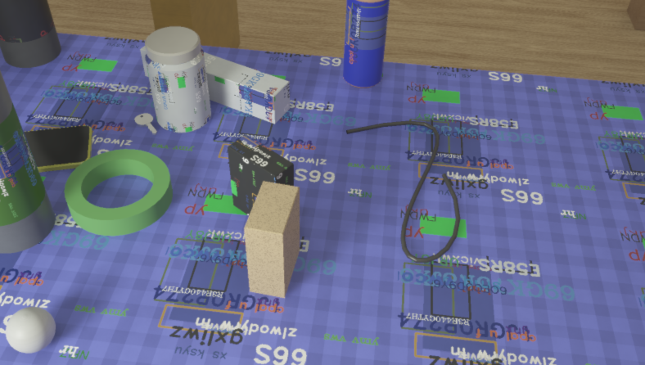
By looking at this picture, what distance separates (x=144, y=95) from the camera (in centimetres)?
86.0

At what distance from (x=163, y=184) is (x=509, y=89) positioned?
479mm

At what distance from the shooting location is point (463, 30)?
2551mm

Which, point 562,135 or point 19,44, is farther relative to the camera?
point 19,44

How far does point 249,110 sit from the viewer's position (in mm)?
831

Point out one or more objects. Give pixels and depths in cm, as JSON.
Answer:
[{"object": "key", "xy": [146, 122], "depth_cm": 81.4}, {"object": "can", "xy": [365, 33], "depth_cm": 81.9}, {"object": "ball", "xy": [30, 330], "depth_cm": 56.1}]

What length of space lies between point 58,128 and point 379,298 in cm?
44.4

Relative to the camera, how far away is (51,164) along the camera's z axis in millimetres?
749

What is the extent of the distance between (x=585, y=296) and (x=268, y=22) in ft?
6.919

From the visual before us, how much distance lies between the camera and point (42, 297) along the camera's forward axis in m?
0.628

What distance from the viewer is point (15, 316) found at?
0.568 m

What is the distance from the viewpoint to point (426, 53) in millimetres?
2428

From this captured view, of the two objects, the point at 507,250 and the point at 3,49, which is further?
the point at 3,49

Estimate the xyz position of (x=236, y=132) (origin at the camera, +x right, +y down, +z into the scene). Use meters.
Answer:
(-0.105, -0.061, 0.809)

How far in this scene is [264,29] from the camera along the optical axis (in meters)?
2.522

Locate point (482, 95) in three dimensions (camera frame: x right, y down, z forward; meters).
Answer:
(0.214, -0.117, 0.877)

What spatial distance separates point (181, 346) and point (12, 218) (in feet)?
0.691

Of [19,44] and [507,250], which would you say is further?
[19,44]
